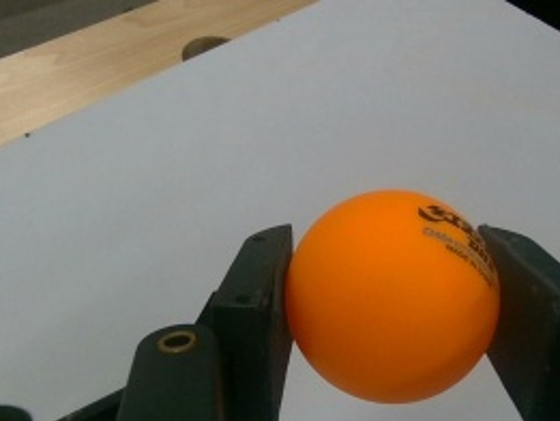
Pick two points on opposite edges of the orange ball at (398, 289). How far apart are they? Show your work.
True size ~ 4.0 cm
Endpoints: (318, 370), (467, 221)
Size in the image = sqrt((467 - 318)**2 + (370 - 221)**2) = 211 px
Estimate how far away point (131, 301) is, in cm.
22.3
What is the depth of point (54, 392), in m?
0.20
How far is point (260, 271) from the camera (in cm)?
8.6
